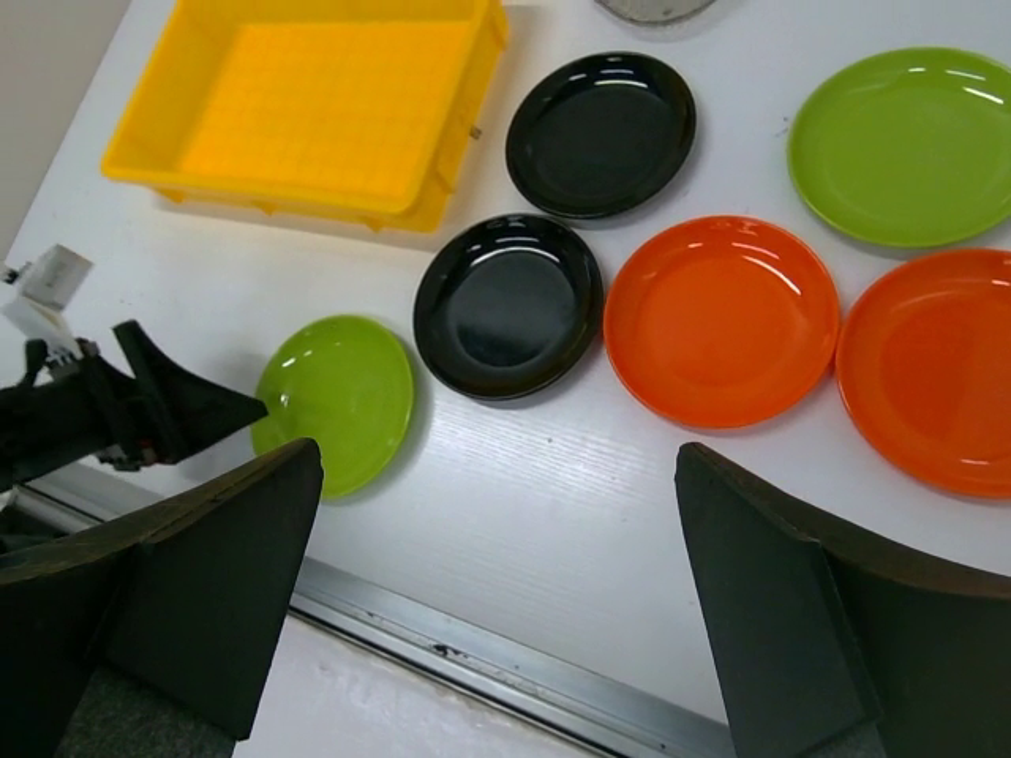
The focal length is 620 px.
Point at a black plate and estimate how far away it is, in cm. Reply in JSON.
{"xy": [602, 133], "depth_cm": 49.4}
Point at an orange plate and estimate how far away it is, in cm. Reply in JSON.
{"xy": [721, 316], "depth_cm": 42.5}
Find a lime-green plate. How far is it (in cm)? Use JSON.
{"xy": [901, 142], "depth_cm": 41.9}
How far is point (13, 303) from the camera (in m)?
0.384
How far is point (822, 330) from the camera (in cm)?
39.7
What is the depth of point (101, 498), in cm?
56.4
